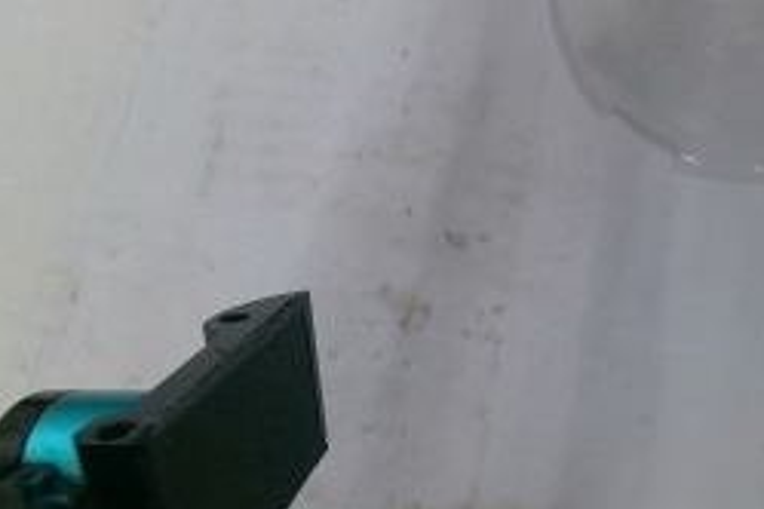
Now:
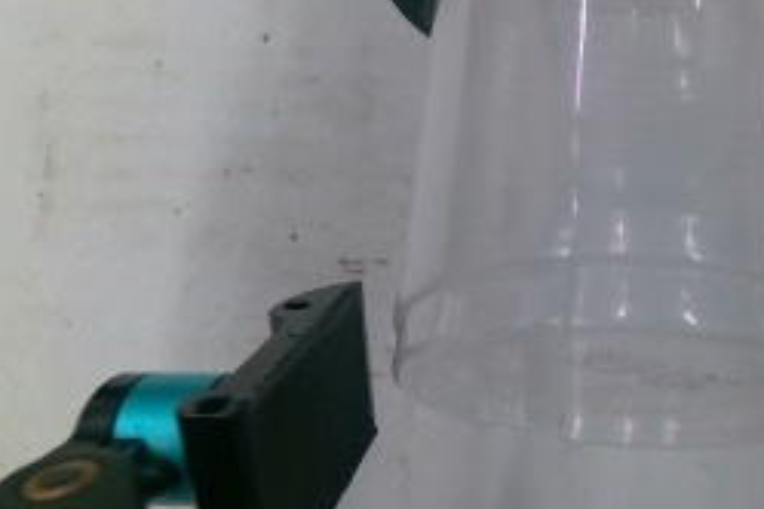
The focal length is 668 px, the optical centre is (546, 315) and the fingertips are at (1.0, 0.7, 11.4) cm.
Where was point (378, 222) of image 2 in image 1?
[483, 205]
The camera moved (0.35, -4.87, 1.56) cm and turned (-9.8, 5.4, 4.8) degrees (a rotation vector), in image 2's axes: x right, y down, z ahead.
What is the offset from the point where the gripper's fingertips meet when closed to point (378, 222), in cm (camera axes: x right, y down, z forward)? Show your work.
Same point in image 1: (483, 205)
Lens distortion: small
With the camera's turn undone = (483, 205) rotated by (9.8, -5.4, -4.8) degrees = (400, 89)
Shift in y = 89 − 222 = -133 px
Pixels from centre = 89 − 315 = -226 px
Depth = (focal length × move down − pixels from centre × move ahead) / shift = (668 × (-4.87) − (-226) × 1.56) / (-133) = (-3253.16 − (-352.56)) / (-133) = -2900.6 / (-133) = 21.8 cm
Right of the camera = (x − centre x) × depth / focal length = (378 − 546) × 21.8 / 668 = -5.5 cm
Down from the camera = (y − centre y) × depth / focal length = (222 − 315) × 21.8 / 668 = -3.0 cm
Offset = (right, down, depth) − fingertips = (-5.5, -3.0, 21.8) − (1.0, 0.7, 11.4) = (-6.5, -3.7, 10.4) cm
Between the fingers? no
